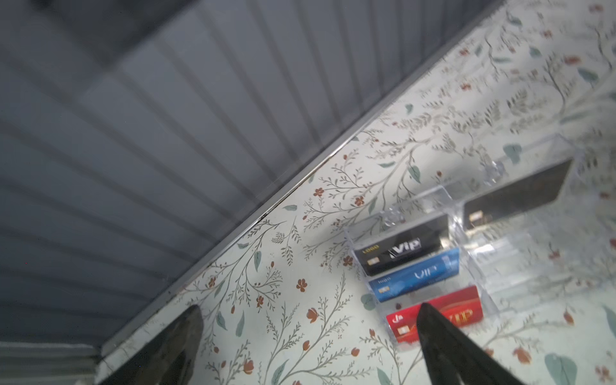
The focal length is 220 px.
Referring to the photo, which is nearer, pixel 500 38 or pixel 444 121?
pixel 444 121

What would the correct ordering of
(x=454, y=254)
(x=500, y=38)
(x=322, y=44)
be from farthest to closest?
(x=500, y=38)
(x=322, y=44)
(x=454, y=254)

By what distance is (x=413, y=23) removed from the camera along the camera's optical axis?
1.313 ft

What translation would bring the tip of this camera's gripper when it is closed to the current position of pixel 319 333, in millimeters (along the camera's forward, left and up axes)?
(178, -14, -116)

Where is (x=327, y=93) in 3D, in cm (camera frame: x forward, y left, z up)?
(38.8, -3.4, 16.6)

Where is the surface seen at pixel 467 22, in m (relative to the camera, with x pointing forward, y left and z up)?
(0.469, -0.347, 0.347)

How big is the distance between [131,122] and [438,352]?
35.5 cm

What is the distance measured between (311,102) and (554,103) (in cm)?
34.3

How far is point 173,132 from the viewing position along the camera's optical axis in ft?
0.976

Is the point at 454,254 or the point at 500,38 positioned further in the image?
the point at 500,38

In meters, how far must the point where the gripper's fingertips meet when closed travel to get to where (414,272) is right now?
0.151

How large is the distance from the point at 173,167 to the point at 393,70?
0.438 metres

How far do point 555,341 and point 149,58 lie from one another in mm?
486

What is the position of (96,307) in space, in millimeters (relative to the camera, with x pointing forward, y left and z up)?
(383, 376, -191)

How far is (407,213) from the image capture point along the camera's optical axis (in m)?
0.302

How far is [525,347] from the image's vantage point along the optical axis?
0.650 feet

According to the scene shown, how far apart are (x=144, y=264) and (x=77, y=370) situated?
228 mm

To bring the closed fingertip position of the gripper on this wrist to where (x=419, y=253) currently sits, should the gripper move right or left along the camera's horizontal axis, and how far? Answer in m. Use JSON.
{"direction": "right", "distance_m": 0.108}

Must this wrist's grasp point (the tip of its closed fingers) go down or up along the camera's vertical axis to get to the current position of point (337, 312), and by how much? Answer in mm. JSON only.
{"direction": "down", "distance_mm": 93}

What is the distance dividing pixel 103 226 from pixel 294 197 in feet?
0.955

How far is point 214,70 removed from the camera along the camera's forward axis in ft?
0.926

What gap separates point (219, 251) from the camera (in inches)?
16.29

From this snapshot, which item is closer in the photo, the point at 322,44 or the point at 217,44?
the point at 217,44

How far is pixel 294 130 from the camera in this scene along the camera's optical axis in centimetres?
39.6

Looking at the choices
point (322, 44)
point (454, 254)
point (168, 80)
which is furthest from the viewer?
point (322, 44)

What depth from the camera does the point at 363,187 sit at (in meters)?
0.352

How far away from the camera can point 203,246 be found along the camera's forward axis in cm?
43.2
